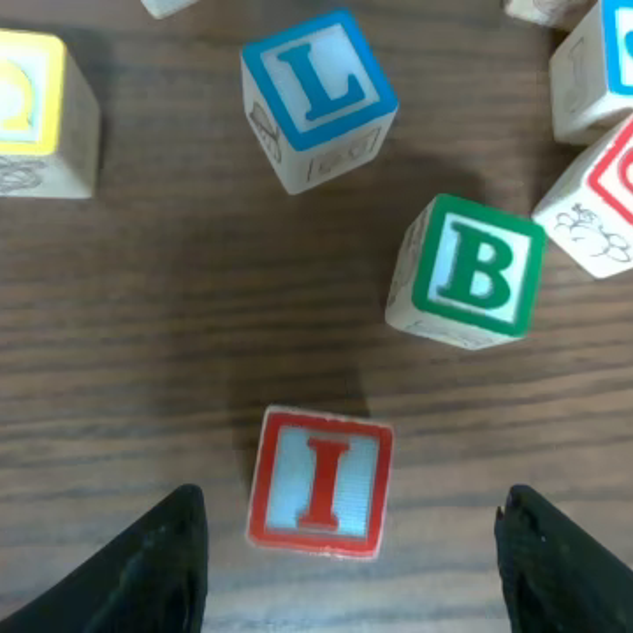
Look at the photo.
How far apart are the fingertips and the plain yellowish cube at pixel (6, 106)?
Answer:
0.116 m
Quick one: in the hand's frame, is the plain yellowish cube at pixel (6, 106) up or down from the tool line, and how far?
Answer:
up: 0.059 m
